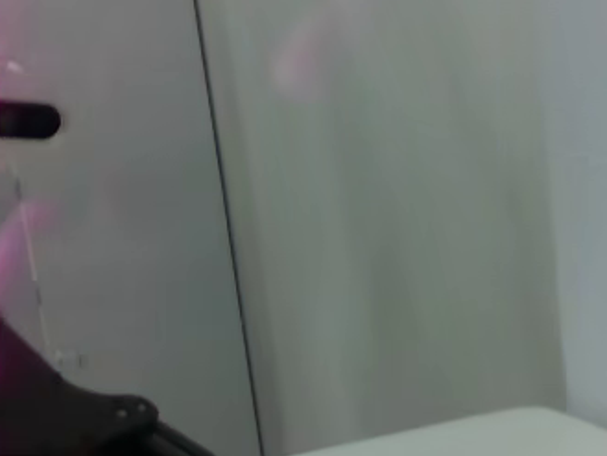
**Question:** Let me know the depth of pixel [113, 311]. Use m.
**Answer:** 1.98

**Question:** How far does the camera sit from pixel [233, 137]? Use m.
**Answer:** 1.90

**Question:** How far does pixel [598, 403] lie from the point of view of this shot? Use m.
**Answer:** 0.87

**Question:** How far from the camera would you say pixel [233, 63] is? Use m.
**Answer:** 1.81

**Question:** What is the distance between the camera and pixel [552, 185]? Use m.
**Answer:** 0.89

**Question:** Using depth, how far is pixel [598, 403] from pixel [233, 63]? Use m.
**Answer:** 1.08

